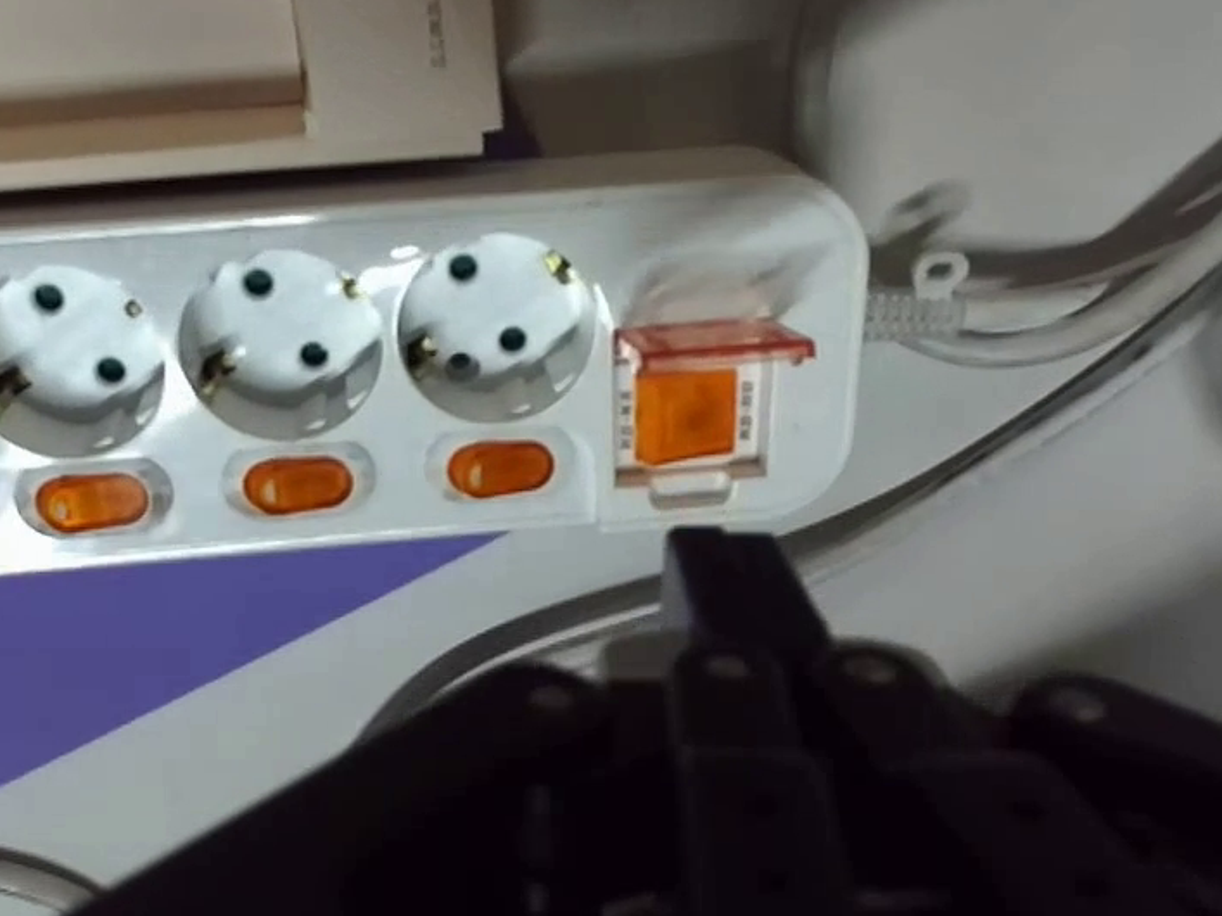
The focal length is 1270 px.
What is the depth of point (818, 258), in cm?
25.1
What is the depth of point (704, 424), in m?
0.266
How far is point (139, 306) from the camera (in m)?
0.242
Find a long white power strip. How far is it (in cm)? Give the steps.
Position in the image: (521, 344)
Endpoints: (110, 206), (137, 560)
Apparent size = √((137 - 110)² + (560 - 206)²) = 355 px
Real size ≈ 7.4 cm
Depth = focal length × real size / apparent size = 1270 × 7.4 / 355 = 26.5 cm
